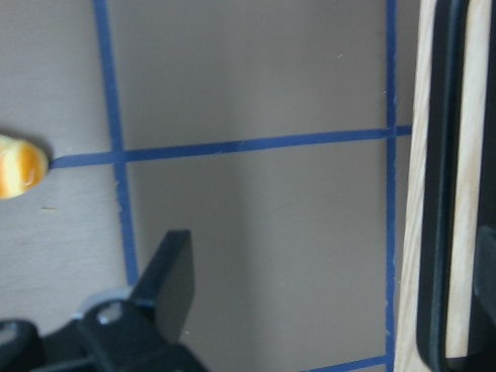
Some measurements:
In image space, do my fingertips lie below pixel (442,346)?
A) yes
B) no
B)
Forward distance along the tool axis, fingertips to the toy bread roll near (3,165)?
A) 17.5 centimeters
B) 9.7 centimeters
A)
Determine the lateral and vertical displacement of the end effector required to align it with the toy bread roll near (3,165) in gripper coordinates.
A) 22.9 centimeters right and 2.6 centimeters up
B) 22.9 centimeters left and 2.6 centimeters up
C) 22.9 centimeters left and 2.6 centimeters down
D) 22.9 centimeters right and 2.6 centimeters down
C)
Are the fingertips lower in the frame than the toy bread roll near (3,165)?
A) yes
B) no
A)
